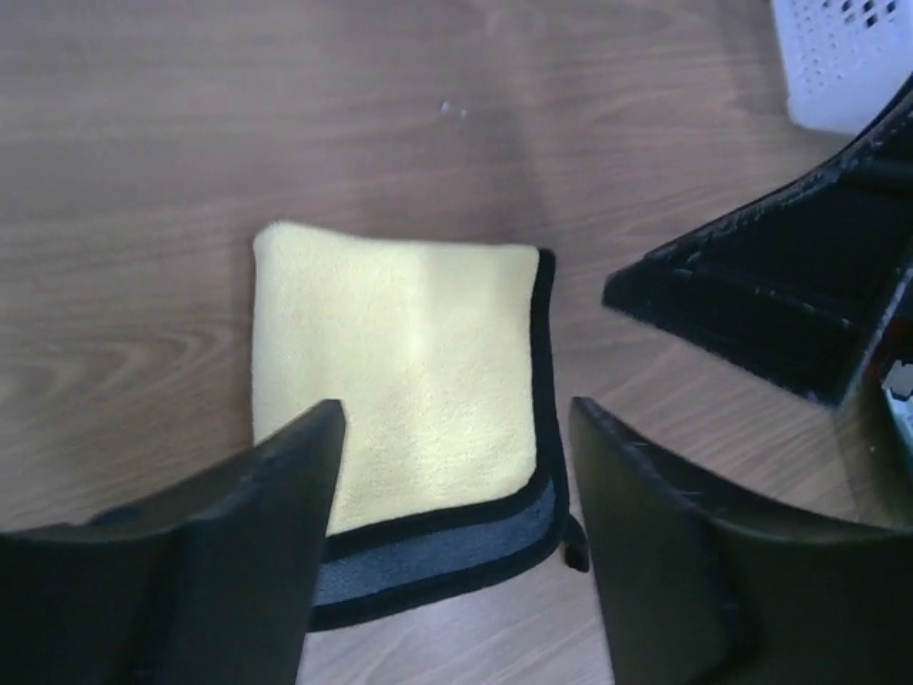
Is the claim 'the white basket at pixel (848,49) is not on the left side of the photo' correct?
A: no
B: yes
B
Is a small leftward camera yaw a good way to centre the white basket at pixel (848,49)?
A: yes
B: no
B
